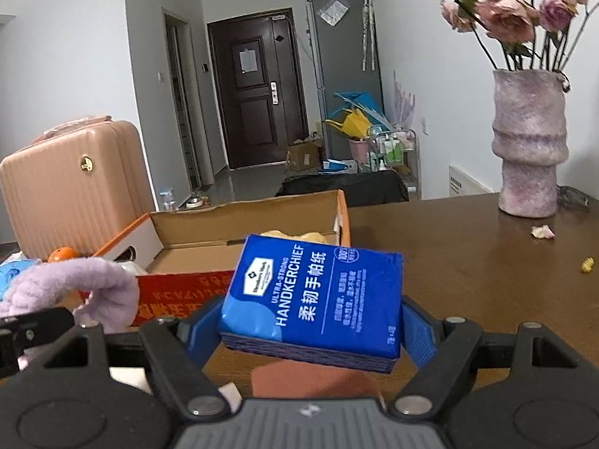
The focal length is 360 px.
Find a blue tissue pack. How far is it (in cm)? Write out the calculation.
Location: (298, 301)
Edges: (228, 291), (400, 314)
Span in pixels = √((400 - 228)² + (314 - 291)²) = 174 px
Real span ≈ 6.5 cm
Distance = focal length × real span / span in pixels = 360 × 6.5 / 174 = 13.4 cm
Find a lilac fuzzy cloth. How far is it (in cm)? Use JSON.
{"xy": [42, 286], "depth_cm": 15.5}
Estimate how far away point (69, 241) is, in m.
0.541
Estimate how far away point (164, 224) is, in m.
0.559
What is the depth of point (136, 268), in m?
0.404
